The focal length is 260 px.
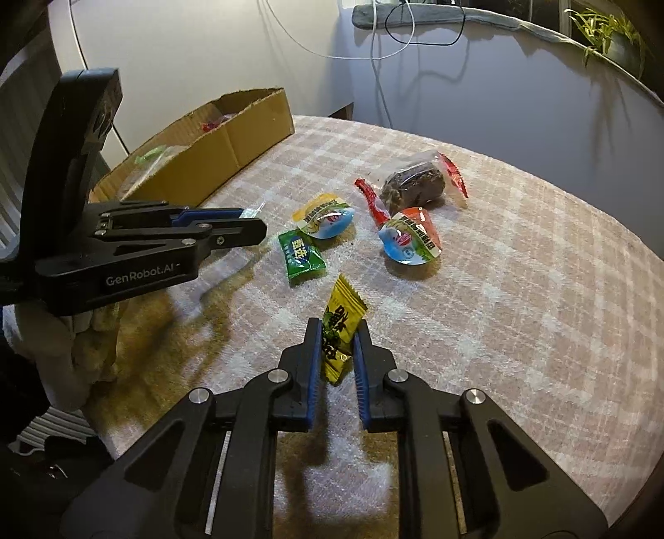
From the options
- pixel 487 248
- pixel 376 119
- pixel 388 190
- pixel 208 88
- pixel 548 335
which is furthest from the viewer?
pixel 376 119

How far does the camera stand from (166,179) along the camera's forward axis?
0.616 feet

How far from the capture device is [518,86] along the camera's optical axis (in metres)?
0.36

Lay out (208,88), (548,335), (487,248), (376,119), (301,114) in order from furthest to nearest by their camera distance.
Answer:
(376,119), (301,114), (208,88), (487,248), (548,335)

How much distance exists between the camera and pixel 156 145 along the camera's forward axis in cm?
28.4

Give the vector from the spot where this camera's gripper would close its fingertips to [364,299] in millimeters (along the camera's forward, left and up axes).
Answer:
(19, -17, 15)

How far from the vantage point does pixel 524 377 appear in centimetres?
10.1

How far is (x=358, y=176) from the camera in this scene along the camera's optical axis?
0.723 ft

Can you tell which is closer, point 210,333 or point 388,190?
point 210,333

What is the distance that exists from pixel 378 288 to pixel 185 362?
132mm

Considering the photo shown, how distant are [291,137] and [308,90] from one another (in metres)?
0.37

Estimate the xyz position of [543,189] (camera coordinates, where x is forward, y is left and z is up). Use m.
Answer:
(0.179, -0.203, 0.071)

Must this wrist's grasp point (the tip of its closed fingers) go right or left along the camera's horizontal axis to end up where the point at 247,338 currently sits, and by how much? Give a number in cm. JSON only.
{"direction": "left", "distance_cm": 5.2}

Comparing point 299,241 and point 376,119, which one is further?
point 376,119

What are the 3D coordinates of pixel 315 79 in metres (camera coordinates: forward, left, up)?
(0.531, 0.049, 0.469)

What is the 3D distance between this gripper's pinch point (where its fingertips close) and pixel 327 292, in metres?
0.03

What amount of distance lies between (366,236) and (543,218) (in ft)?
0.51

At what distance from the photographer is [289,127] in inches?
11.54

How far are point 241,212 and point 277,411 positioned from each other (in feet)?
0.50

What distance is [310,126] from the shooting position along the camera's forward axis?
0.991 feet

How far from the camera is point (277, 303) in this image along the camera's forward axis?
155 millimetres

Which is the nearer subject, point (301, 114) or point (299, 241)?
point (299, 241)

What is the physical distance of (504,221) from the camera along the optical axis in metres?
0.17

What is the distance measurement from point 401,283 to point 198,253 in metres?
0.11

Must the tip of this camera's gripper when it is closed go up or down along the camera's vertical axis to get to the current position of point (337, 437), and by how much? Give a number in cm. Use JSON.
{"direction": "down", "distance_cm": 4.7}

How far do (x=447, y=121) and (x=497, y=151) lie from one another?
0.15 metres

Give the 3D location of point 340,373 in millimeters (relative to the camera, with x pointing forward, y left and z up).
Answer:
(122, -3, -56)
